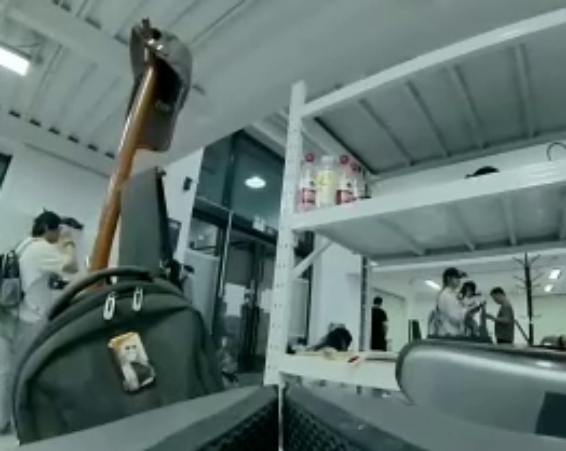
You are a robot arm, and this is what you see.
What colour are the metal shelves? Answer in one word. White
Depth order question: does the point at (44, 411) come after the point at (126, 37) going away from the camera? nope
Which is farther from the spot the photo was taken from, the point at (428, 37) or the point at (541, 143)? The more distant is the point at (428, 37).
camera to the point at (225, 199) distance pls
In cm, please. The depth is 526 cm.
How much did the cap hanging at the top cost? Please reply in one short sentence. The photo doesn't show what the cap cost.
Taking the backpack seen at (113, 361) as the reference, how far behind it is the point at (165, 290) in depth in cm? Depth difference is 8 cm.
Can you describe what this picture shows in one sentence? It shows an indoor room with a dark backpack and a cap hanging above it on the left, a metal shelving unit holding some bottles on the right, and several people standing in the background.
